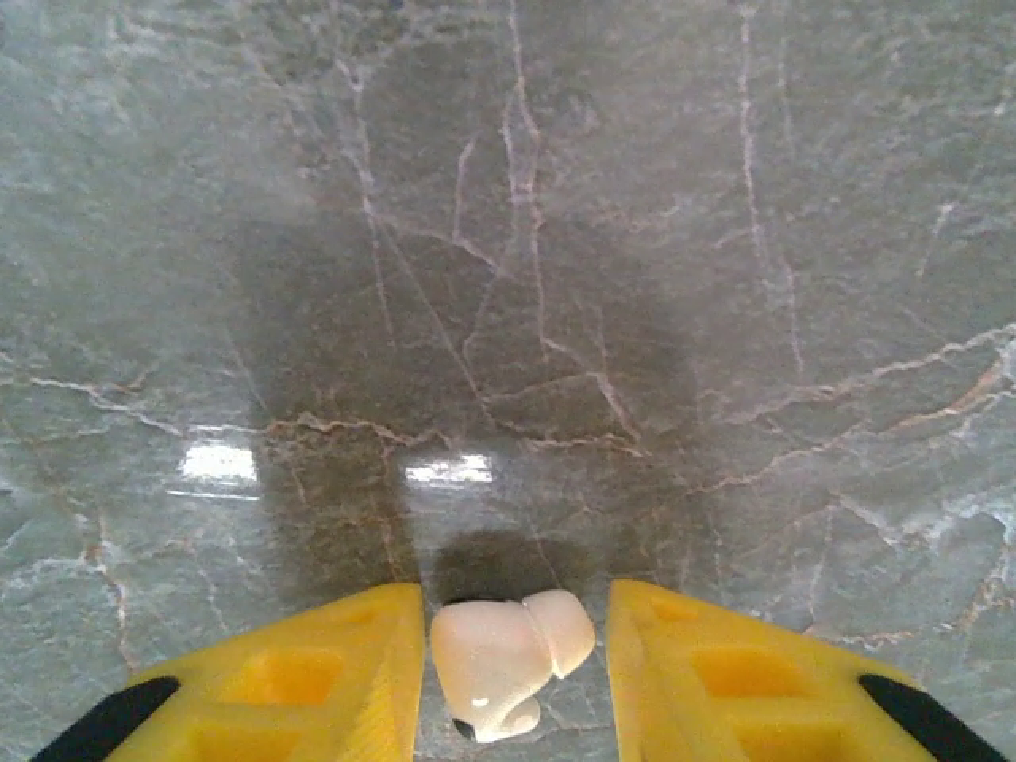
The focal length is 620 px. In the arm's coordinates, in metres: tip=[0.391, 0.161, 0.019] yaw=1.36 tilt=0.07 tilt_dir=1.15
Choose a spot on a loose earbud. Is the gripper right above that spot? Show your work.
Loose earbud: at (500, 665)
Going straight down, the gripper lands at: (516, 609)
Gap right in the image ≈ -0.003 m
Gap up in the image ≈ 0.000 m
Image right, in the arm's axes = (cos(yaw), sin(yaw)) = (cos(1.36), sin(1.36)) = (0.209, 0.978)
Image up, in the arm's axes = (-sin(yaw), cos(yaw)) = (-0.978, 0.209)
Move = gap right · image right + gap up · image up = -0.003 · (0.209, 0.978) + 0.000 · (-0.978, 0.209) = (-0.001, -0.003) m
New position = tip + move = (0.391, 0.161) + (-0.001, -0.003) = (0.390, 0.158) m
Distance to move = √((-0.001)² + (-0.003)²) = 0.003 m
Lined up (within 0.02 m)? 0.003 < 0.02, so yes
